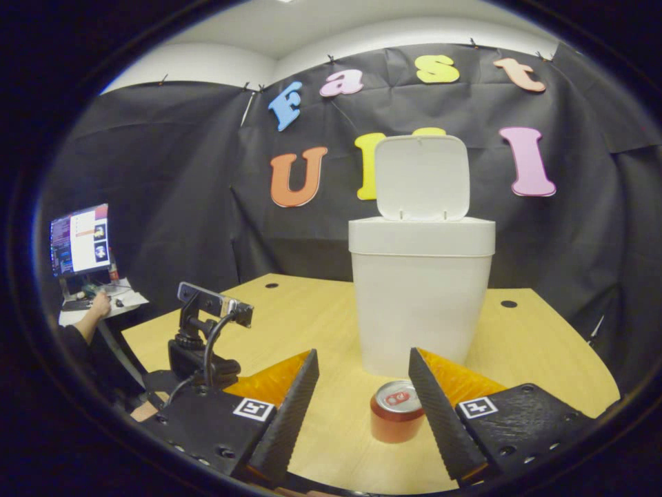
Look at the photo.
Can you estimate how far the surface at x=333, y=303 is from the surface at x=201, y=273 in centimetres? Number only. 87.6
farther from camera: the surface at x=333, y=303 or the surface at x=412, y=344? surface at x=333, y=303
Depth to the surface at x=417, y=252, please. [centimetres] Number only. 25.1
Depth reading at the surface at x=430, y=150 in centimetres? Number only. 37.8
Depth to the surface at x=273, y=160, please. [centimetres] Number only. 100.1
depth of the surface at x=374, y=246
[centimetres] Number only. 27.4
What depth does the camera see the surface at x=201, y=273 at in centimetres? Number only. 110.1
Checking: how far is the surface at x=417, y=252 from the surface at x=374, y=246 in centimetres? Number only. 5.5
